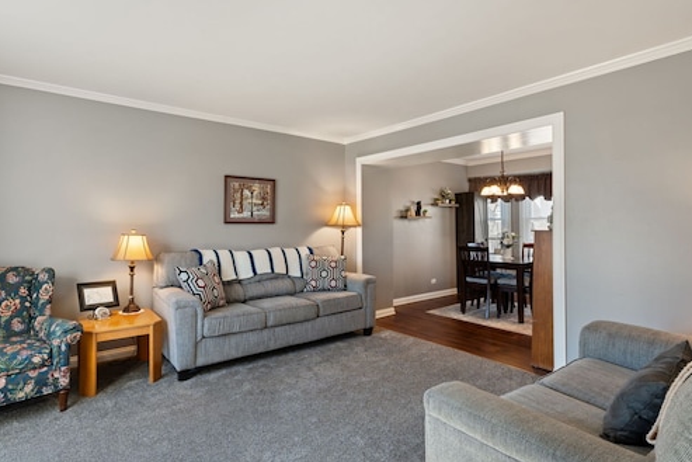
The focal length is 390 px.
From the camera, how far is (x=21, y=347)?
7.90 feet

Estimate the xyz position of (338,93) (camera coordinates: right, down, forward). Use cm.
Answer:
(-7, -123, 344)

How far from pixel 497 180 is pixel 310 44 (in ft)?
14.7

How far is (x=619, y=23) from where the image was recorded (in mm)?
2290

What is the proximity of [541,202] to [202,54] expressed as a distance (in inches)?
231

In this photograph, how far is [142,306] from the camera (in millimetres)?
3717

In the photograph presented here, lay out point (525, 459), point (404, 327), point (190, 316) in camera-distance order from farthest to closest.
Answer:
1. point (404, 327)
2. point (190, 316)
3. point (525, 459)

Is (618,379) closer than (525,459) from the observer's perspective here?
No

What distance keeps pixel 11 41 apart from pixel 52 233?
1.51 meters

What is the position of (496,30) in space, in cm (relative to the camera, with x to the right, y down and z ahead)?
(92, -123, 236)

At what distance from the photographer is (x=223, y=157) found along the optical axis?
423 cm

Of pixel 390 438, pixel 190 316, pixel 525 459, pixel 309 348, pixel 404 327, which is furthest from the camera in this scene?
pixel 404 327

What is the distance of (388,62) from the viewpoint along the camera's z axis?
2.83m

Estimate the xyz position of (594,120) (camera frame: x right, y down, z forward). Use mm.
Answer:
(1903, -852, 2969)

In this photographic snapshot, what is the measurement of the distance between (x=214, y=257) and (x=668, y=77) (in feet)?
13.0

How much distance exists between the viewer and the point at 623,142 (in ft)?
9.26

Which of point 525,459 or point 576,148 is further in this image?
point 576,148

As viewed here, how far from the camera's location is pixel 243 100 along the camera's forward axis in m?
3.63

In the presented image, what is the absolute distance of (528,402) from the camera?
164 cm

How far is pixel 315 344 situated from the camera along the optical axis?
12.9ft

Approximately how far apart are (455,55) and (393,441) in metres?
2.53

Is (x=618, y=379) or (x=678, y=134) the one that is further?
(x=678, y=134)

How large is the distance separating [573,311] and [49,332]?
3.81m
